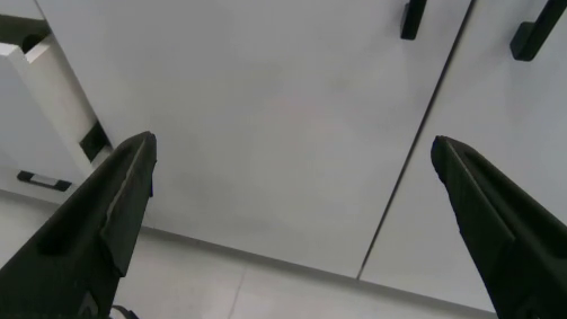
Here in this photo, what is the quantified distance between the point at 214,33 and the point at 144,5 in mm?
65

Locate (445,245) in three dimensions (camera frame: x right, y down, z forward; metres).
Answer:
(0.198, 0.105, 0.459)

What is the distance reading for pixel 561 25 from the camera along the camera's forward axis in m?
0.244

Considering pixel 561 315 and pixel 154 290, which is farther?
pixel 154 290

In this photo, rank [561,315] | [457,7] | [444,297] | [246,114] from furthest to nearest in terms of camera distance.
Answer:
[444,297] > [246,114] > [457,7] > [561,315]

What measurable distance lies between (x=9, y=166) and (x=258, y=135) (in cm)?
49.6

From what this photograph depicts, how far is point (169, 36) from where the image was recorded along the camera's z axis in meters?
0.330

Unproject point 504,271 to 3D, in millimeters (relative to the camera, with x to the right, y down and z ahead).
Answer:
(52, 26, 89)

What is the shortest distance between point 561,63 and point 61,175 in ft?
2.103

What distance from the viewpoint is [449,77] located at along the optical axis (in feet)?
0.958

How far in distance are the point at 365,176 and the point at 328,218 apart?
0.102 m

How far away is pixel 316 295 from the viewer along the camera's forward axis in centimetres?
66.0

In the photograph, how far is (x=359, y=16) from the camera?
0.273 meters

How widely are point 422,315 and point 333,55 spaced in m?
0.522

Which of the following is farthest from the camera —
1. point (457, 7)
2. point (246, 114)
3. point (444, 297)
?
point (444, 297)

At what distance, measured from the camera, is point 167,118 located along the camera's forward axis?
41.9cm

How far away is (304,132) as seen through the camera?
37.9 centimetres

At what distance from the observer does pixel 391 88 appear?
31.4 centimetres

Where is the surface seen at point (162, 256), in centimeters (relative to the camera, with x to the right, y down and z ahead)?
(-23.6, 18.9, 70.8)

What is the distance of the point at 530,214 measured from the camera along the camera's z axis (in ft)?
0.292

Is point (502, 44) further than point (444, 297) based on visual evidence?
No

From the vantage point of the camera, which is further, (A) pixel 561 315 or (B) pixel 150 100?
(B) pixel 150 100

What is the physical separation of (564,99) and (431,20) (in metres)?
0.120
